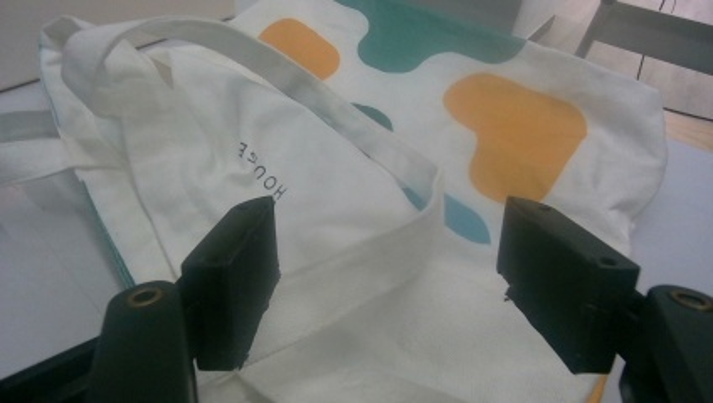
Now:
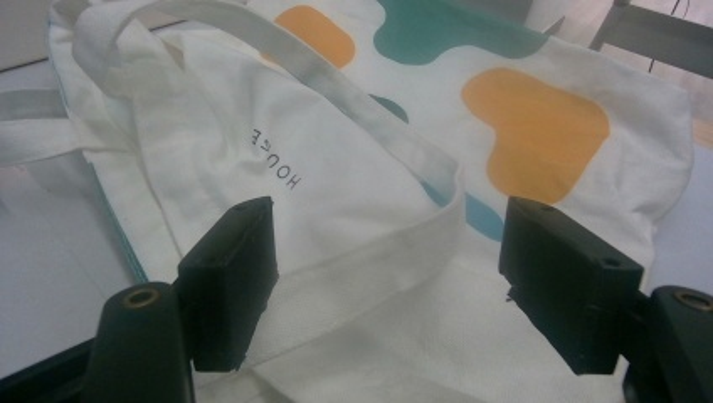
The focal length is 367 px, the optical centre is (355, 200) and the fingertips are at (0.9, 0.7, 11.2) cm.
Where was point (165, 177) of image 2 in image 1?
[155, 191]
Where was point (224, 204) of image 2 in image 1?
[213, 215]
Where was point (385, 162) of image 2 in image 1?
[367, 169]
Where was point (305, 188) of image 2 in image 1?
[290, 198]
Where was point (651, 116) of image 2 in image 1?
[626, 116]
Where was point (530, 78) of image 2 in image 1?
[509, 82]
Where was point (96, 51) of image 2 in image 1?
[84, 73]
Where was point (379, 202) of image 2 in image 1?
[361, 209]
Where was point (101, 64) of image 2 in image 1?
[89, 86]
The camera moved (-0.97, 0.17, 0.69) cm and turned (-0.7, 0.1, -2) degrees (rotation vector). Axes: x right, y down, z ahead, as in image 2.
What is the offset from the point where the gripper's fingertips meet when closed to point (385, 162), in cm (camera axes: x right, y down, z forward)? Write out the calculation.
Match in image 1: (367, 169)
Lens distortion: small
With the camera's turn undone = (367, 169) rotated by (0.7, -0.1, 2) degrees = (368, 165)
Parallax in x = 368 − 385 = -17 px
Pixels from centre = 368 − 355 = 13 px
Depth = (focal length × move right − pixels from centre × move ahead) / parallax = (367 × (-0.97) − 13 × 0.69) / (-17) = (-355.99 − 8.97) / (-17) = -364.96 / (-17) = 21.5 cm
Right of the camera = (x − centre x) × depth / focal length = (385 − 355) × 21.5 / 367 = 1.8 cm
Down from the camera = (y − centre y) × depth / focal length = (162 − 200) × 21.5 / 367 = -2.2 cm
Offset = (right, down, depth) − fingertips = (1.8, -2.2, 21.5) − (0.9, 0.7, 11.2) = (0.9, -2.9, 10.3) cm
Between the fingers? no
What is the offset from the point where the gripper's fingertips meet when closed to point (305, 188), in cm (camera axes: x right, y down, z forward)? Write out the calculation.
Match in image 1: (290, 198)
Lens distortion: small
With the camera's turn undone = (290, 198) rotated by (0.7, -0.1, 2) degrees = (290, 191)
Parallax in x = 290 − 305 = -15 px
Pixels from centre = 290 − 355 = -65 px
Depth = (focal length × move right − pixels from centre × move ahead) / parallax = (367 × (-0.97) − (-65) × 0.69) / (-15) = (-355.99 − (-44.85)) / (-15) = -311.14 / (-15) = 20.7 cm
Right of the camera = (x − centre x) × depth / focal length = (305 − 355) × 20.7 / 367 = -2.8 cm
Down from the camera = (y − centre y) × depth / focal length = (188 − 200) × 20.7 / 367 = -0.7 cm
Offset = (right, down, depth) − fingertips = (-2.8, -0.7, 20.7) − (0.9, 0.7, 11.2) = (-3.7, -1.4, 9.5) cm
Between the fingers? no
